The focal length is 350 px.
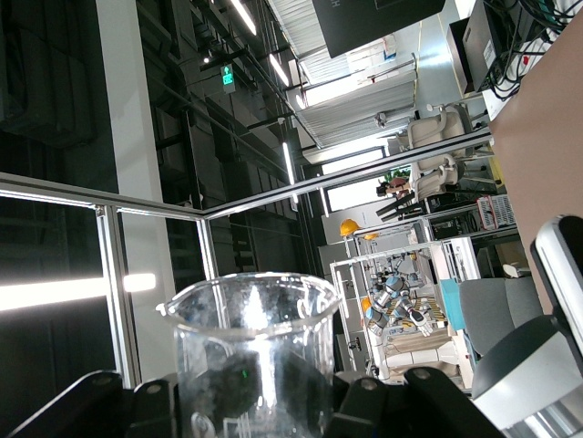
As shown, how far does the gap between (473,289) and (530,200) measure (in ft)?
4.053

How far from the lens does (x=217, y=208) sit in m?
1.450

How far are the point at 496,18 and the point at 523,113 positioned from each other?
24.9 cm

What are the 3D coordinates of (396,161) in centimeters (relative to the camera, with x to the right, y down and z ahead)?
(37.6, -21.6, 128.4)

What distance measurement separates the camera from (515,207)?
45.20 inches

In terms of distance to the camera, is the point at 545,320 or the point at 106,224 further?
the point at 106,224

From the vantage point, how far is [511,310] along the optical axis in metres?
1.922

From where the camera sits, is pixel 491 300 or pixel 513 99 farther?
pixel 491 300

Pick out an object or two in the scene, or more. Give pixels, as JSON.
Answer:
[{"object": "beaker", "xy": [250, 351]}]

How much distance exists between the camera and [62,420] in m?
0.082

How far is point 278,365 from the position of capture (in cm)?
9.4

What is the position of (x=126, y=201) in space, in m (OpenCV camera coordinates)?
(-0.530, -0.061, 1.111)

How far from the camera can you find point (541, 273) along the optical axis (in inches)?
7.34

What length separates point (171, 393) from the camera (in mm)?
102

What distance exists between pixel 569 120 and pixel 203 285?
34.80 inches

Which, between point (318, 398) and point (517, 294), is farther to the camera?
point (517, 294)

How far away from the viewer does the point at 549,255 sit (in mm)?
174

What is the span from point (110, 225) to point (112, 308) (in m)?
0.241
